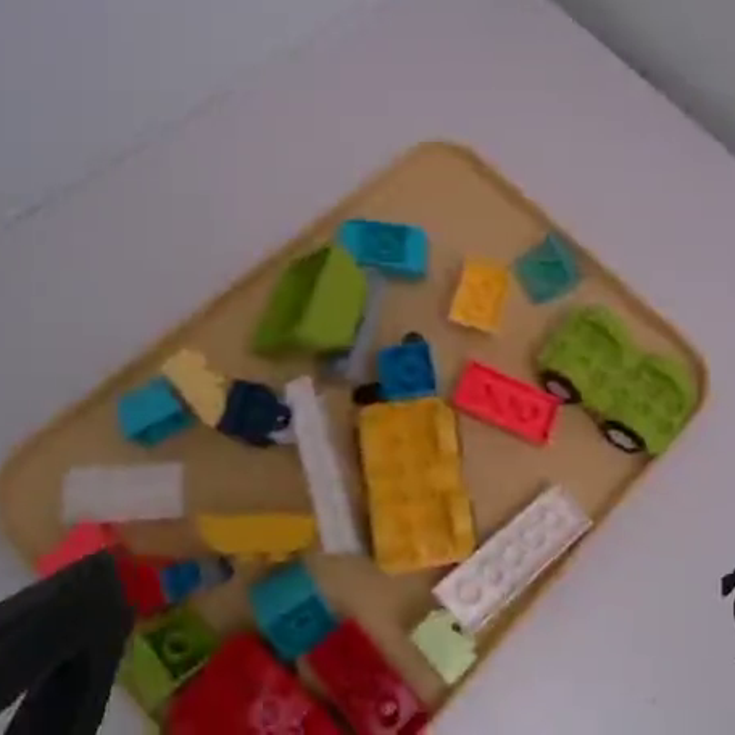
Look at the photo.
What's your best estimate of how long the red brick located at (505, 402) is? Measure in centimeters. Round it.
7 cm.
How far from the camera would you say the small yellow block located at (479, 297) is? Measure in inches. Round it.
16 in.
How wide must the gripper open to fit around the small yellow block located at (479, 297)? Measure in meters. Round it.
0.03 m.
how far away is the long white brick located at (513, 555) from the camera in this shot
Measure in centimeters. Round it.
36 cm.
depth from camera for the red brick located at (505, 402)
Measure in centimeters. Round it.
39 cm.
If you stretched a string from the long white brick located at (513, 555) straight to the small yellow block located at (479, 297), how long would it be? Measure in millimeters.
159 mm.
